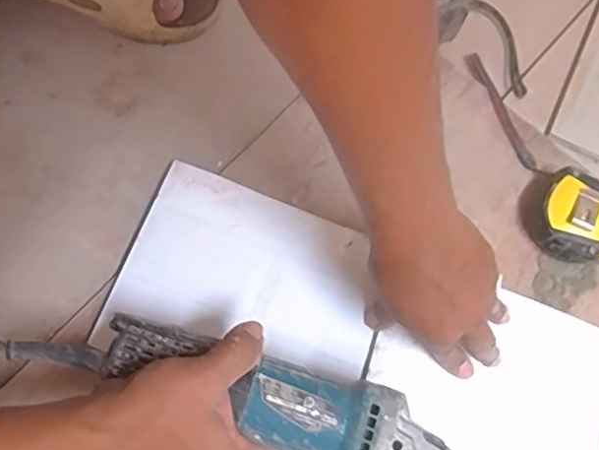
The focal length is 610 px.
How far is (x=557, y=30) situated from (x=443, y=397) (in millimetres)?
361

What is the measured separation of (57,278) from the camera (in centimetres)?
49.3

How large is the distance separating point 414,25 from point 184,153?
0.31m

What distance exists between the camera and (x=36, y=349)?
39.6 centimetres

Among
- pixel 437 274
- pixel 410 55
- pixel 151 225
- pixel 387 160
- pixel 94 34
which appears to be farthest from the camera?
pixel 94 34

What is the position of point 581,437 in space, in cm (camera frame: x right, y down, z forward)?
(21.5, 16.3, 48.1)

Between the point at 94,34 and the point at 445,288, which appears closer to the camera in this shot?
the point at 445,288

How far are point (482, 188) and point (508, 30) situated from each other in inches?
6.22

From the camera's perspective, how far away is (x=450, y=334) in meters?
0.41

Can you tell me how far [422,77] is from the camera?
0.931 ft

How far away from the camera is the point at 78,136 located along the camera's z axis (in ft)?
1.72

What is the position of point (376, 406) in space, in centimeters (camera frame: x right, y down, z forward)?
(4.8, 11.4, 38.6)

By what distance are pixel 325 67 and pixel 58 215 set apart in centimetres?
33.1

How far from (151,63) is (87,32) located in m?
0.07

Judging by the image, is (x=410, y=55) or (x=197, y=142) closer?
(x=410, y=55)

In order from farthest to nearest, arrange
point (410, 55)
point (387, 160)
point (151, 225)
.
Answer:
point (151, 225)
point (387, 160)
point (410, 55)

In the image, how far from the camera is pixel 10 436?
308mm

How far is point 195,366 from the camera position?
35.7 centimetres

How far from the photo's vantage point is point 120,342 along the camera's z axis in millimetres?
391

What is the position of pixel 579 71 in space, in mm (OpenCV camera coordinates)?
(261, -144, 599)

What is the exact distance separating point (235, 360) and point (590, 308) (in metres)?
0.32

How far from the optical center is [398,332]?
48.1 cm

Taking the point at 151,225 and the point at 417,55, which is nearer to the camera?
the point at 417,55
